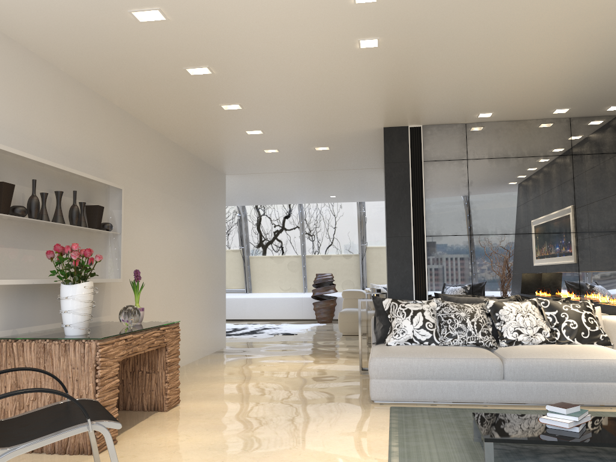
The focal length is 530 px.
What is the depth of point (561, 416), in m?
3.242
